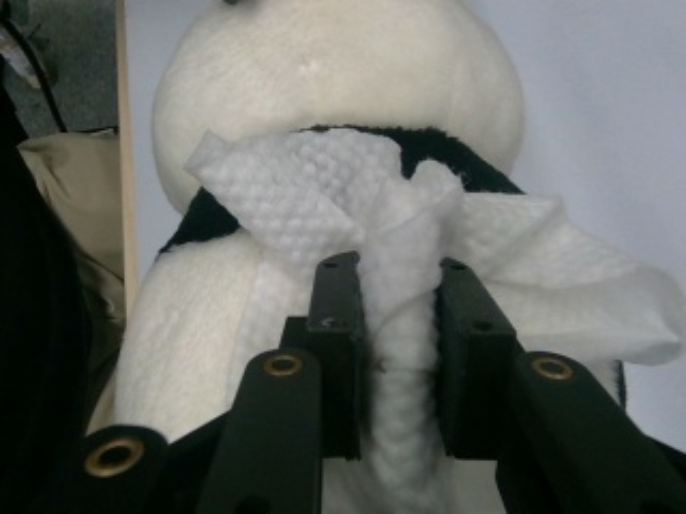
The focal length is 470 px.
> Is point (5, 78) more remote from the camera than the white wipe at (404, 215)? (Y/N)
Y
> Is point (431, 487) more remote from the camera than point (266, 61)? (Y/N)
N
> Is point (9, 418) more remote from the camera than point (654, 388)? (Y/N)
Y
> What's the camera's distance to point (457, 210)? Give it in centimetres. Roughly is fine. Answer in a sentence.
It's roughly 11 cm from the lens.
> Please determine how far apart point (9, 418) and the white wipe at (404, 215) are. Give it in centimetres. Roughly is fine. Tell me briefly.
About 29 cm.
> What's the z-distance of point (451, 183) from the camera? Give it in centimetres. Roughly is fine. Tell me briefly.
About 11 cm from the camera.
